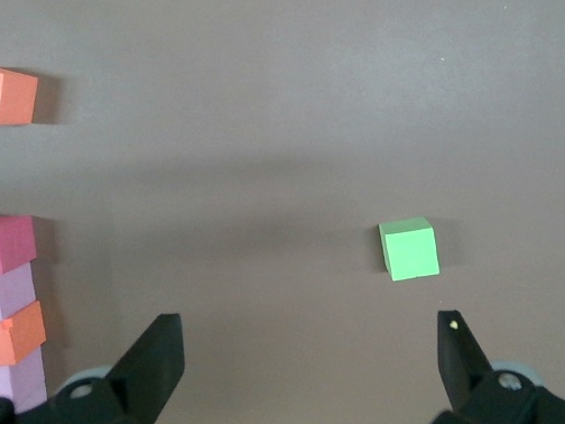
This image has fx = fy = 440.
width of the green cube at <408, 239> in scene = 2.5 inches
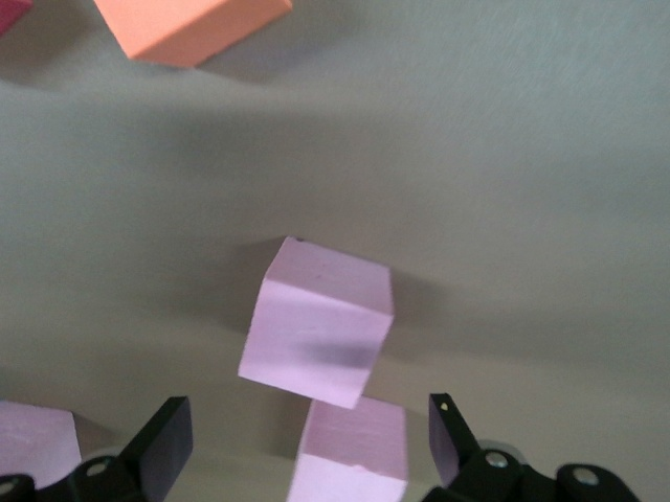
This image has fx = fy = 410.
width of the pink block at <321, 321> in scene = 2.4 inches
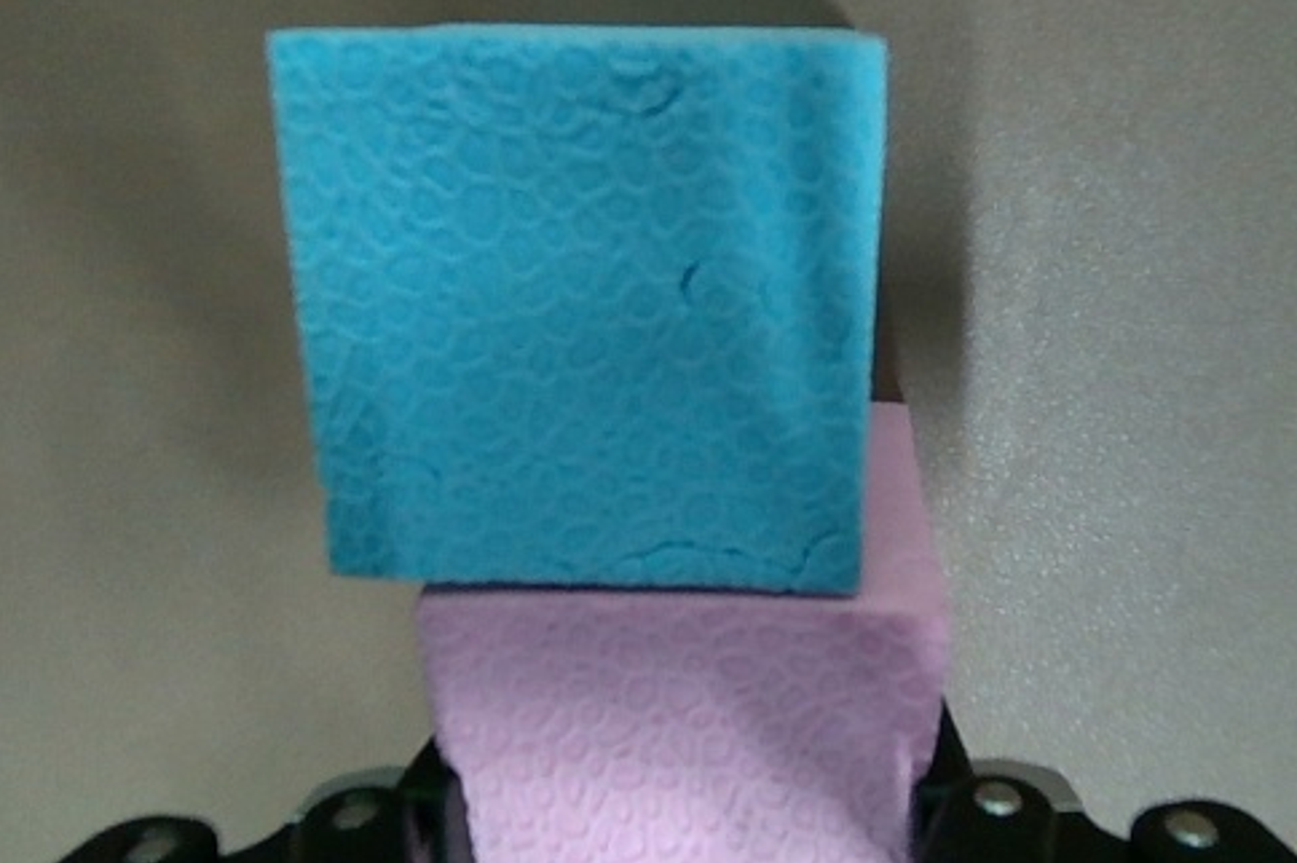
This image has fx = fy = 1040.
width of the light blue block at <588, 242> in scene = 2.3 inches
